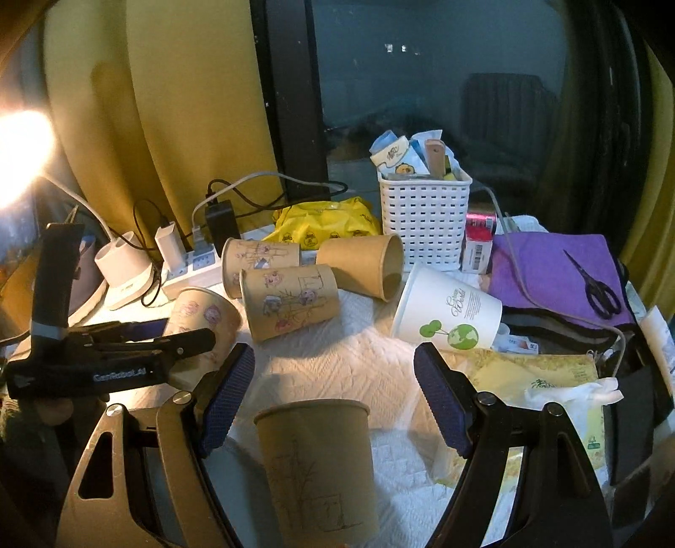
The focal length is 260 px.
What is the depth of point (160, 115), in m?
0.23
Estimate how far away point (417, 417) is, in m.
0.17
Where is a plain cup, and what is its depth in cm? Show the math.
Pixel: (366, 265)
Endpoints: (358, 237), (362, 294)
Apparent span = √((362 − 358)² + (294 − 237)²) = 57 px
Physical span ≈ 5.7 cm
Distance = focal length × physical span ÷ apparent span = 260 × 5.7 ÷ 57 = 26.0 cm
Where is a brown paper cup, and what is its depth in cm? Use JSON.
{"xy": [315, 446], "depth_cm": 10.7}
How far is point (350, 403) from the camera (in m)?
0.13
